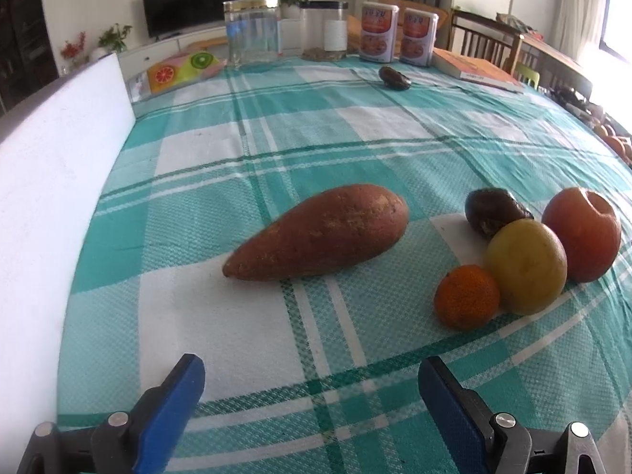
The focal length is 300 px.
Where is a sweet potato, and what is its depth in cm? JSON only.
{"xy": [318, 233], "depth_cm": 12.5}
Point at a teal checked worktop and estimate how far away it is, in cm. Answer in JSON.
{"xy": [313, 119], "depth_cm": 25.4}
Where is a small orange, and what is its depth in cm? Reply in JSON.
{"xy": [468, 304], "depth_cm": 11.5}
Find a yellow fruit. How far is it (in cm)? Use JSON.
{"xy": [527, 267], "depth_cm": 10.9}
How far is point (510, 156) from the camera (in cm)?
23.9
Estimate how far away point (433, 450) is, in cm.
10.0
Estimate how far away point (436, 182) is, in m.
0.198
